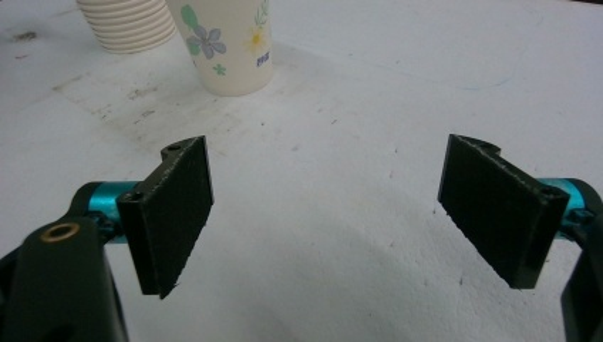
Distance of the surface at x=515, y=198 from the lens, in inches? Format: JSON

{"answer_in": 3.0}

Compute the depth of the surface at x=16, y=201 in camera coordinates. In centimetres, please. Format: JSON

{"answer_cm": 16.2}

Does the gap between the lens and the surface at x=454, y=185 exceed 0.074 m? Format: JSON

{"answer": true}

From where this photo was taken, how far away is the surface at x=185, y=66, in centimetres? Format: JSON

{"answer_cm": 25.4}

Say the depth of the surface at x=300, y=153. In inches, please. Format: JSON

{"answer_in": 6.8}

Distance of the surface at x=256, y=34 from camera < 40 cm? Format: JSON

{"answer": true}

